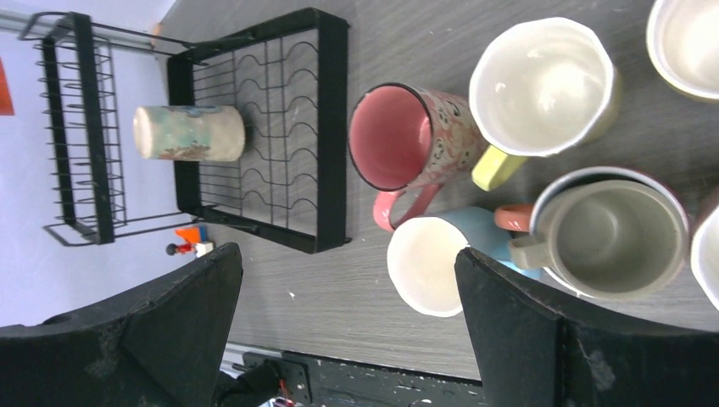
### Would sliding the beige cup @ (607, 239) leftward in the image start closing the horizontal gap to the mug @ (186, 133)?
Options: yes | no
yes

### If the camera wanted to lean toward the mug, which way would it lean, left or right?
Options: left | right
left

### Moving at the same steady speed straight from the camera, which could the gripper reach last, the mug or the beige cup?
Options: the mug | the beige cup
the mug

### Suppose you skip the mug except when it is nearer the camera than the beige cup. Do you skip the mug?
Options: yes | no
yes

### If the photo is cropped starting at the upper edge, would the beige cup be removed before the mug?
Options: yes | no
no

### After the wrist spins the camera 180 degrees about its viewing axis, where does the beige cup appear, right or left?
Options: right | left
left

